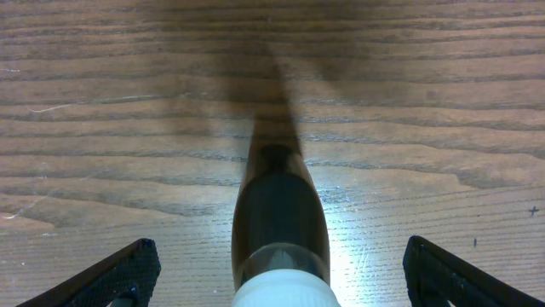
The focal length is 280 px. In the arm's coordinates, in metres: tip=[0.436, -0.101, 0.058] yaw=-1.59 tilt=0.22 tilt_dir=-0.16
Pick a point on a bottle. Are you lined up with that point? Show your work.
Bottle: pixel (281, 240)
Spot straight below the gripper: (268, 185)
Error right in the image ≈ 0.003 m
Error up in the image ≈ 0.014 m (as if seen from straight overhead; perspective puts the point's pixel below the landing spot)
Image right, in the arm's axes = (cos(yaw), sin(yaw)) = (cos(-1.59), sin(-1.59)) = (-0.019, -1.000)
Image up, in the arm's axes = (-sin(yaw), cos(yaw)) = (1.000, -0.019)
Move = error right · image right + error up · image up = 0.003 · (-0.019, -1.000) + 0.014 · (1.000, -0.019) = (0.014, -0.003) m
New position = tip + move = (0.436, -0.101) + (0.014, -0.003) = (0.450, -0.104) m
Distance to move = √(0.014² + (-0.003)²) = 0.014 m
Lined up (within 0.02 m)? 0.014 < 0.02, so yes
